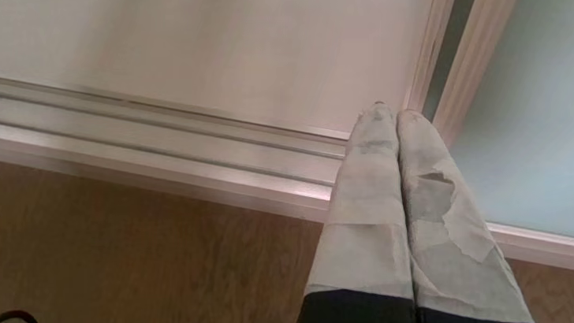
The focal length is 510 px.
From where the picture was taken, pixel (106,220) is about 720 mm away.
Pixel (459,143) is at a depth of 441 mm.
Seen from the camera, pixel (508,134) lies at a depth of 412 mm.
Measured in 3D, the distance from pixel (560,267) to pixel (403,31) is 394 mm.
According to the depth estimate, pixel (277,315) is 650 mm from the camera.
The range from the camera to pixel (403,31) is 725 mm.
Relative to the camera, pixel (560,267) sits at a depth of 639 mm.
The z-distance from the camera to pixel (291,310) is 650 mm.
